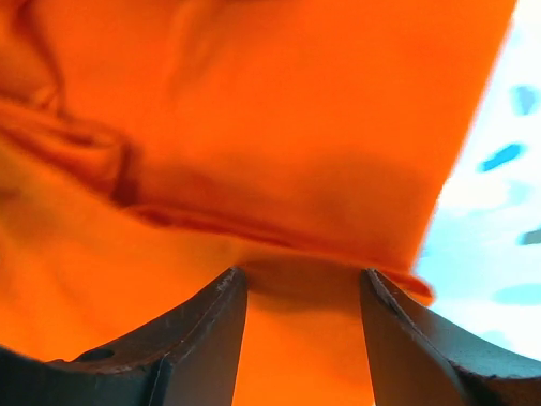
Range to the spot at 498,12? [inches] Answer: 4.8in
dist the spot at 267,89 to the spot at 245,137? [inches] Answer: 0.7in
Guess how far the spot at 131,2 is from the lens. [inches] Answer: 5.5in
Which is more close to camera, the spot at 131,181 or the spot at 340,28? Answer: the spot at 340,28
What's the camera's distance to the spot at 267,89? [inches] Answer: 5.5in
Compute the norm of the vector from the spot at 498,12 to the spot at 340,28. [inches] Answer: 1.8in
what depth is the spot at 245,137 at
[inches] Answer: 5.7in
